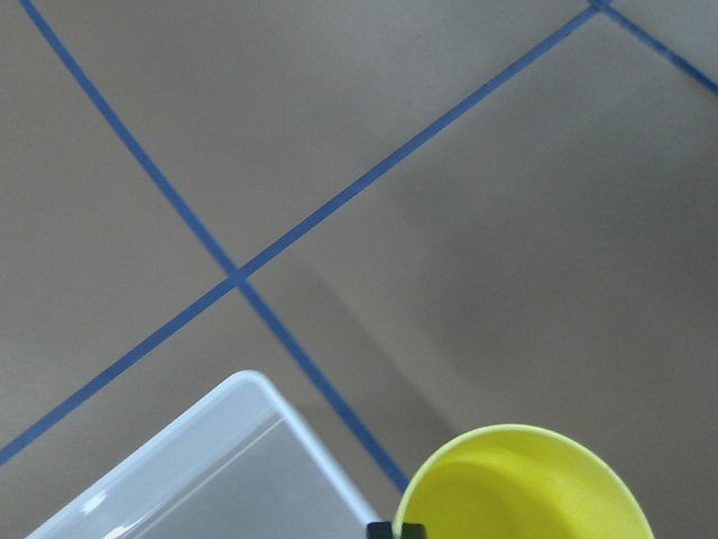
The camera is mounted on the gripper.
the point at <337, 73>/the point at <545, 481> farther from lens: point at <337, 73>
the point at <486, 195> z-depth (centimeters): 41.1
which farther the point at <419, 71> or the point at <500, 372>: point at <419, 71>
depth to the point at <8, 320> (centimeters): 40.3
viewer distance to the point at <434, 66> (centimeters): 45.5
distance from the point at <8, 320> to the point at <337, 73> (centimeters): 33.5
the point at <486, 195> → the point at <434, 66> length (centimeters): 13.1
